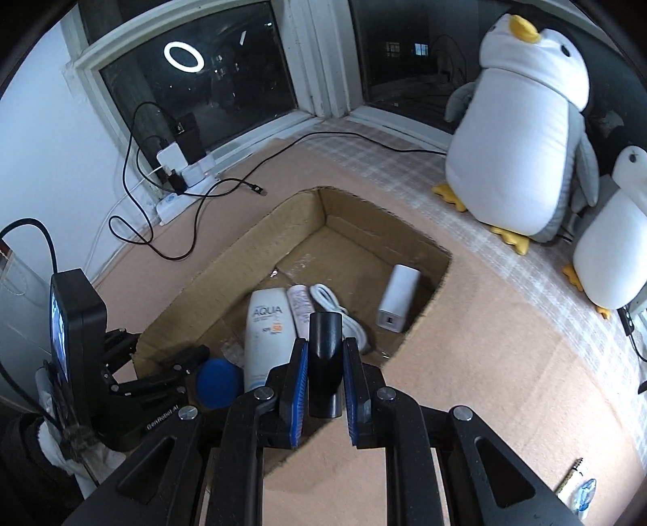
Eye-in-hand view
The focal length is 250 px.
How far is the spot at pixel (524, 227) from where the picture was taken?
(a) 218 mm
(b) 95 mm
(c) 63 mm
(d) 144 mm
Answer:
(a) 218 mm
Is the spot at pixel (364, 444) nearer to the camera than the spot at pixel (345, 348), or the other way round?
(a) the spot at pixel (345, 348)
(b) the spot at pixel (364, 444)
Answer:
(b) the spot at pixel (364, 444)
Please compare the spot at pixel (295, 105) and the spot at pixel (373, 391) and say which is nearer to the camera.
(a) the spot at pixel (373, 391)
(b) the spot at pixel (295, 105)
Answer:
(a) the spot at pixel (373, 391)
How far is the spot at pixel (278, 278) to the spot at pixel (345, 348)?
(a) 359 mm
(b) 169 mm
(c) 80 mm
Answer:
(b) 169 mm
